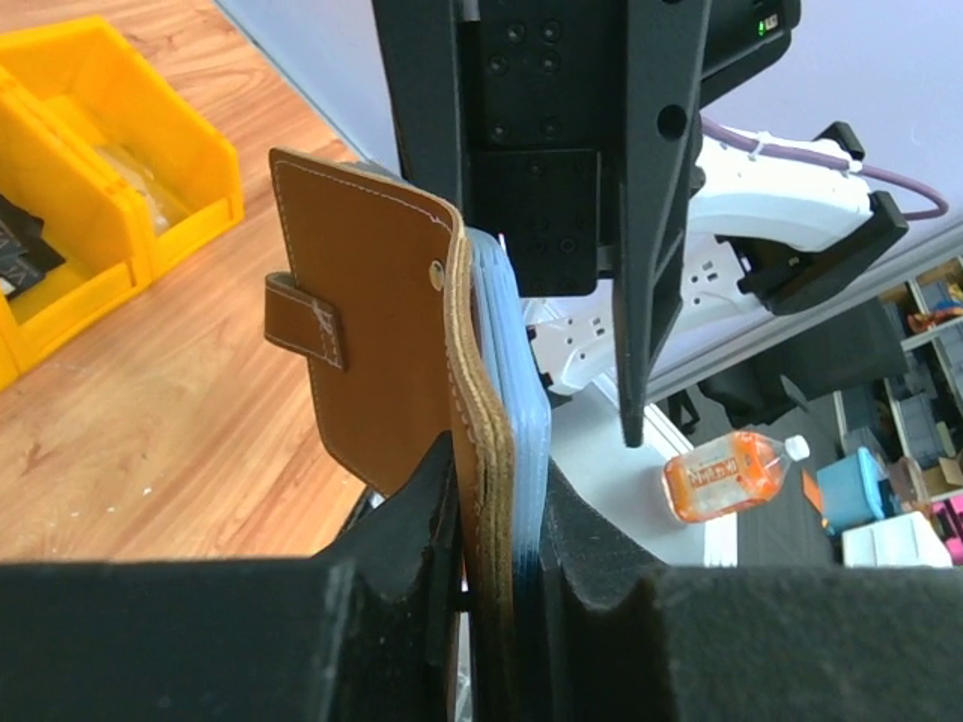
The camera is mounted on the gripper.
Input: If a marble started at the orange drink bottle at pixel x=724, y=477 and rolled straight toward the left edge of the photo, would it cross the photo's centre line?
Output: Yes.
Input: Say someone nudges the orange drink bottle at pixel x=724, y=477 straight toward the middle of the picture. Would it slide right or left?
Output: Left.
